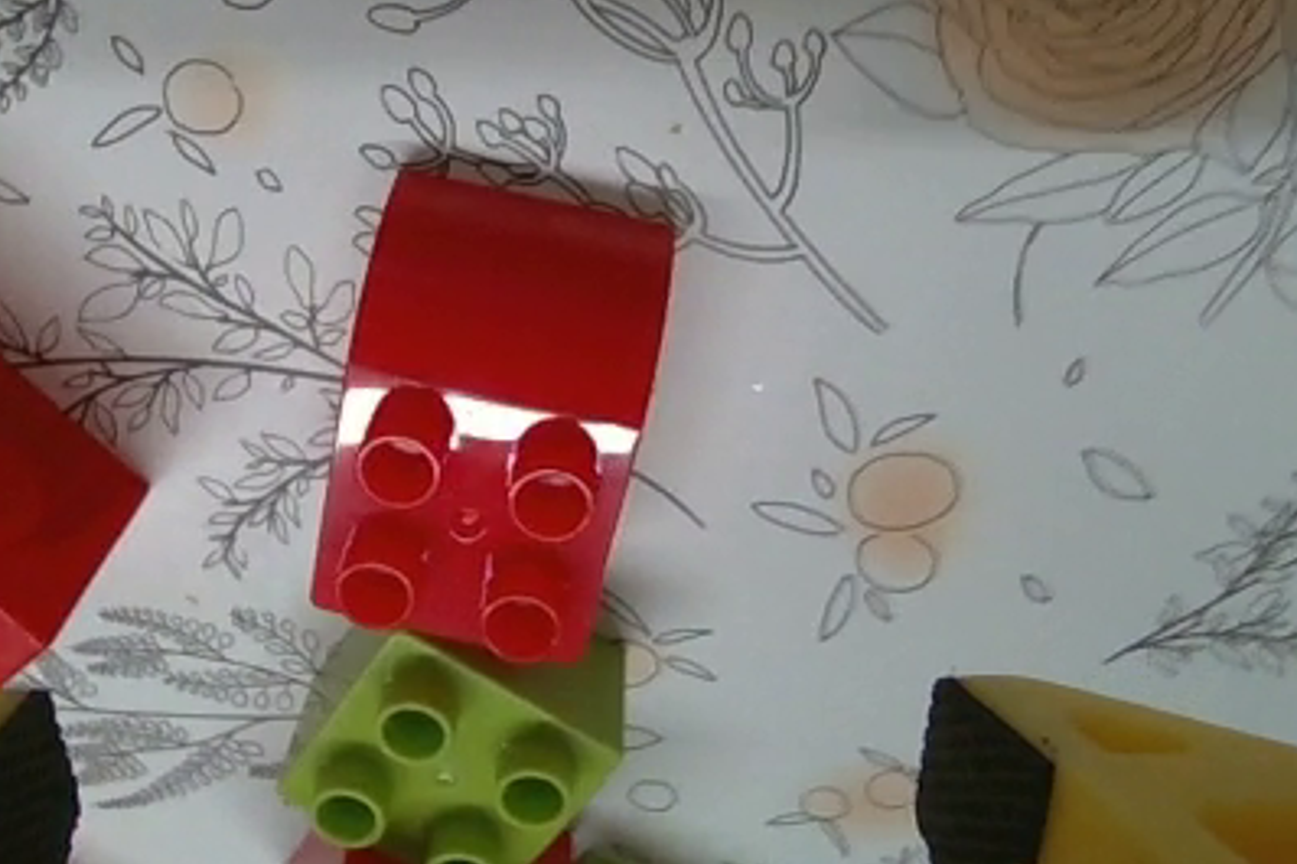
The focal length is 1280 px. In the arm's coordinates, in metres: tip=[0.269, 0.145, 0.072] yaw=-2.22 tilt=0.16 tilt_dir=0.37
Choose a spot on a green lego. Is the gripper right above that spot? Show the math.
Green lego: pixel (457, 764)
Where the gripper would land: (543, 470)
Error right in the image ≈ -0.011 m
Error up in the image ≈ -0.042 m
Image right, in the arm's axes = (cos(yaw), sin(yaw)) = (cos(-2.22), sin(-2.22)) = (-0.605, -0.797)
Image up, in the arm's axes = (-sin(yaw), cos(yaw)) = (0.797, -0.605)
Move = error right × image right + error up × image up = -0.011 × (-0.605, -0.797) + (-0.042) × (0.797, -0.605) = (-0.027, 0.034) m
New position = tip + move = (0.269, 0.145) + (-0.027, 0.034) = (0.242, 0.179) m
Length of the move = √((-0.027)² + 0.034²) = 0.043 m
Lined up (within 0.02 m)? 0.043 ≥ 0.02, so no
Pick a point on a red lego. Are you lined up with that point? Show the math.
Red lego: pixel (506, 454)
Where the gripper would land: (543, 470)
Error right in the image ≈ -0.004 m
Error up in the image ≈ 0.001 m
Image right, in the arm's axes = (cos(yaw), sin(yaw)) = (cos(-2.22), sin(-2.22)) = (-0.605, -0.797)
Image up, in the arm's axes = (-sin(yaw), cos(yaw)) = (0.797, -0.605)
Move = error right × image right + error up × image up = -0.004 × (-0.605, -0.797) + 0.001 × (0.797, -0.605) = (0.003, 0.003) m
New position = tip + move = (0.269, 0.145) + (0.003, 0.003) = (0.272, 0.148) m
Length of the move = √(0.003² + 0.003²) = 0.004 m
Lined up (within 0.02 m)? 0.004 < 0.02, so yes
